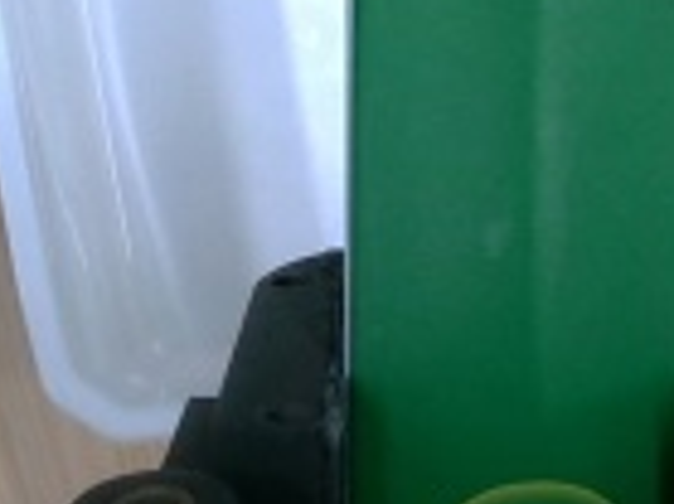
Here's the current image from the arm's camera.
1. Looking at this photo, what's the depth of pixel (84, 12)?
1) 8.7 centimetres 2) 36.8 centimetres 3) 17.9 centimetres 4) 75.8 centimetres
2
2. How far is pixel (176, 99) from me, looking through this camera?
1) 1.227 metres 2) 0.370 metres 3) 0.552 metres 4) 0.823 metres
2
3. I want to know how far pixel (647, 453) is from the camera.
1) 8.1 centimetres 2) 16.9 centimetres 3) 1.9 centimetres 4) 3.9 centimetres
1
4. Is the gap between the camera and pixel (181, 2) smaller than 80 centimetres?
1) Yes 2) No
1
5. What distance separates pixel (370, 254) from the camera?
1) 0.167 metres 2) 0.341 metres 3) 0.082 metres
3
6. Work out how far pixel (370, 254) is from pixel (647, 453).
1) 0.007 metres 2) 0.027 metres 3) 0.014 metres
2
